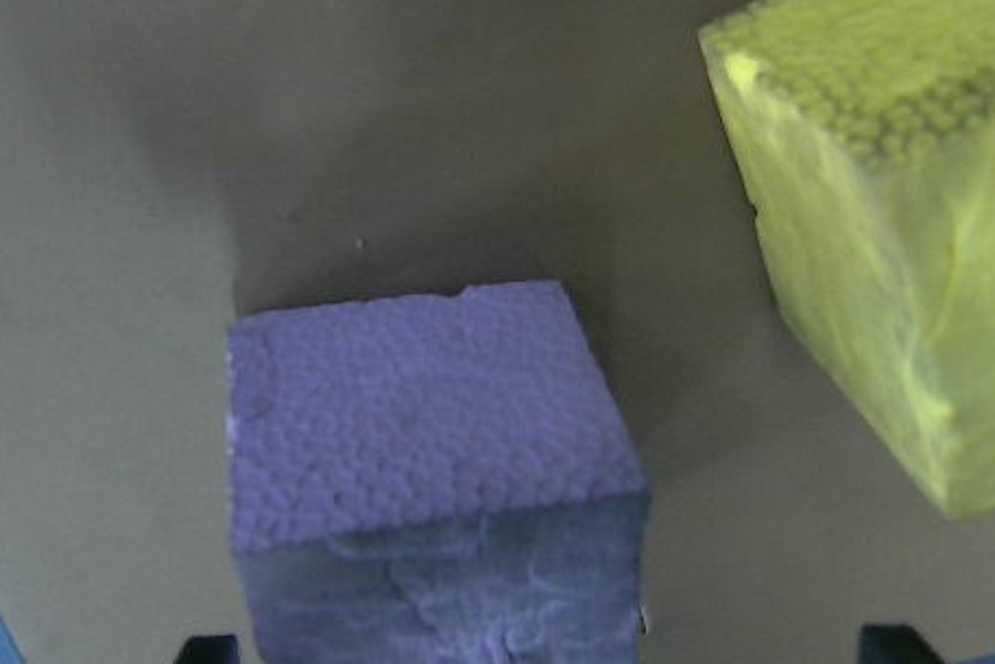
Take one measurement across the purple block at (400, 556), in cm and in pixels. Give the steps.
Actual size ≈ 5.4 cm
Edge pixels: (241, 576), (644, 526)
Size in pixels = √((644 - 241)² + (576 - 526)²) = 406 px
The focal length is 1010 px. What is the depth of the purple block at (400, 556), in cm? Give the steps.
Distance from the camera = focal length × actual size / size in pixels = 1010 × 5.4 / 406 = 13.4 cm
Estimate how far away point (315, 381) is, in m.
0.160
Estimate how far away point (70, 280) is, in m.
0.169
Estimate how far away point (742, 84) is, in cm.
14.9
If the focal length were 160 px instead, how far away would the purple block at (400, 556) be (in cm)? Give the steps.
Distance from the camera = focal length × actual size / size in pixels = 160 × 5.4 / 406 = 2.1 cm
